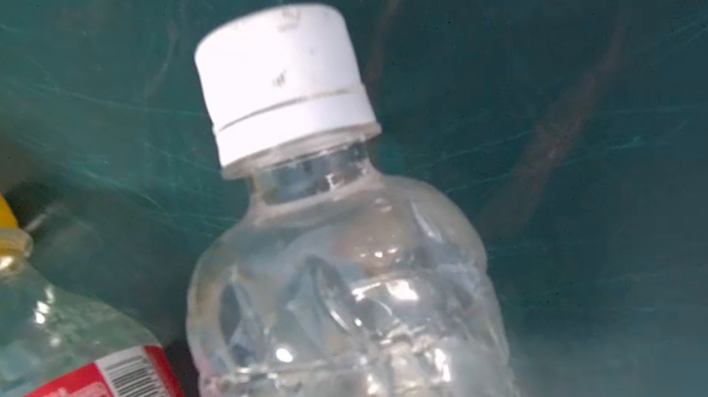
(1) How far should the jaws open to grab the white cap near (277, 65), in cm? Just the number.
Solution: 2.9
